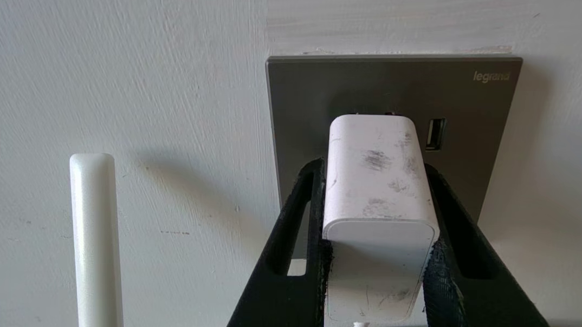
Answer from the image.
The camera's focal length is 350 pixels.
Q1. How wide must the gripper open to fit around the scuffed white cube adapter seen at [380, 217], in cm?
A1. 2.9 cm

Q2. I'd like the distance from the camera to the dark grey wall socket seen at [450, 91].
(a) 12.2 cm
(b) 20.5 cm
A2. a

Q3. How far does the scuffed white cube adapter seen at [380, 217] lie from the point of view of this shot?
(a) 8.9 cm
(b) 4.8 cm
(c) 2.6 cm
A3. a

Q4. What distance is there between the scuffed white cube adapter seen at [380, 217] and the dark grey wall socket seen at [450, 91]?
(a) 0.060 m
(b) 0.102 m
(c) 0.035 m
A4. a

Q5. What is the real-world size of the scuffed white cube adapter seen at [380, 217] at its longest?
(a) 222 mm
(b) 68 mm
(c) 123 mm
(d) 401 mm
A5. b

